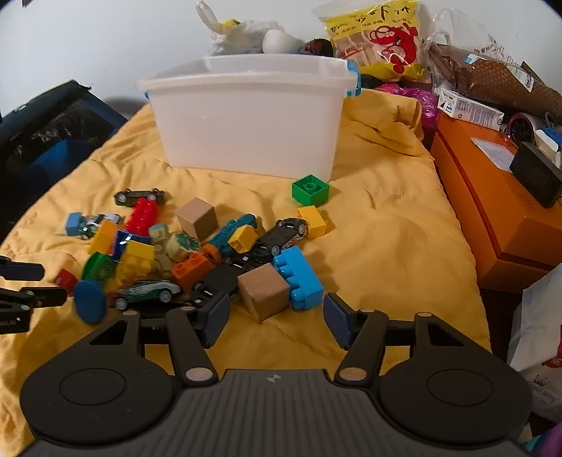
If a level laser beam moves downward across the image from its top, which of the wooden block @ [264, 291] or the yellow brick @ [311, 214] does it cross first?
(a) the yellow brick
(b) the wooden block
(a)
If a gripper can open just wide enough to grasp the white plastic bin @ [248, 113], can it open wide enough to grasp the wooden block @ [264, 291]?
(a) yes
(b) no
(a)
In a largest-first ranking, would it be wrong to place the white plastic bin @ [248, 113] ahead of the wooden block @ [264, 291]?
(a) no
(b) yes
(a)
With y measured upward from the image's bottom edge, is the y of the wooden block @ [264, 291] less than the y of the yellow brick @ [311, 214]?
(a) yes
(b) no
(a)
